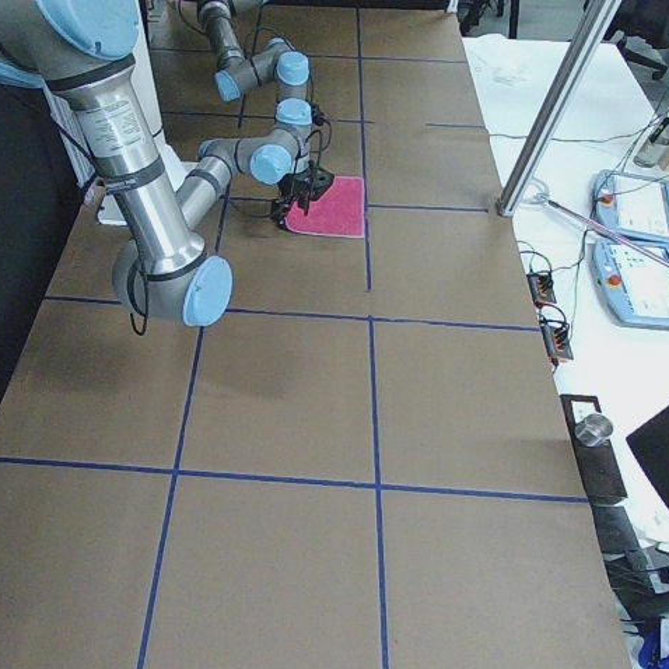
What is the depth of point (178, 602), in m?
0.89
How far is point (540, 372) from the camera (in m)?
1.15
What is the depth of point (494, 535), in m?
0.95
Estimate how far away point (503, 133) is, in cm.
183.0
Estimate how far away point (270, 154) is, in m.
1.04
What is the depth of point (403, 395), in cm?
111.8
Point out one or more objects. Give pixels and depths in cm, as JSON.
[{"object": "aluminium frame post", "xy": [532, 153], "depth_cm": 126.3}, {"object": "black tray with metal cylinder", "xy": [599, 465], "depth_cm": 106.6}, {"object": "orange connector box one", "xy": [542, 286], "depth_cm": 137.2}, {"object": "orange connector box two", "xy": [554, 332], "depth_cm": 129.5}, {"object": "grabber reach tool", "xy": [535, 192], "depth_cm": 162.6}]
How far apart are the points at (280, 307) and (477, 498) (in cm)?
59.7
